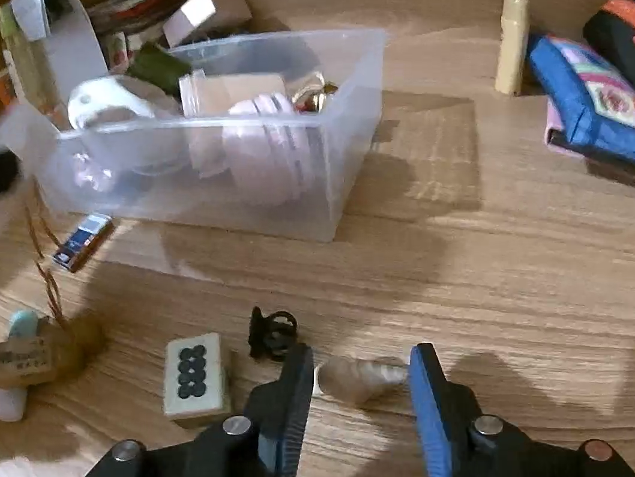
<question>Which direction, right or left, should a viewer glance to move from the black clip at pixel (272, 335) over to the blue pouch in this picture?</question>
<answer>right</answer>
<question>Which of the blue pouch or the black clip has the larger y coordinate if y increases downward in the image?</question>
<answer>the black clip</answer>
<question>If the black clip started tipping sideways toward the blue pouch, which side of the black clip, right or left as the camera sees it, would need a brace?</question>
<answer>right</answer>
